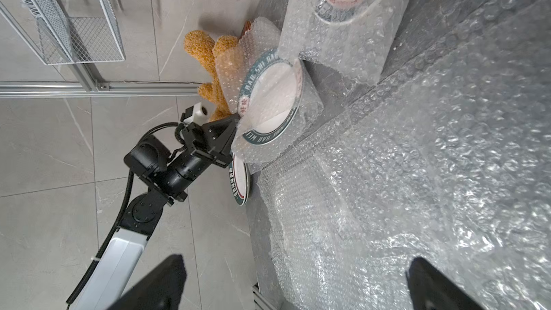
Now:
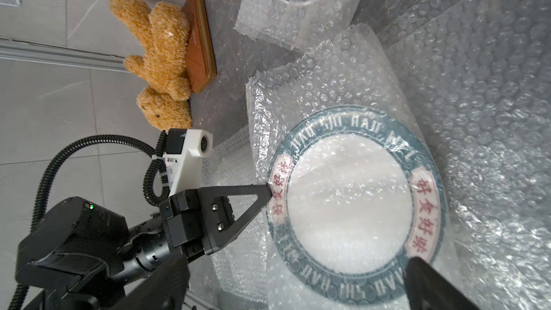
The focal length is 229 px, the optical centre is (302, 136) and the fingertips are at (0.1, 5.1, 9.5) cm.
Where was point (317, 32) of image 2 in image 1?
[357, 54]
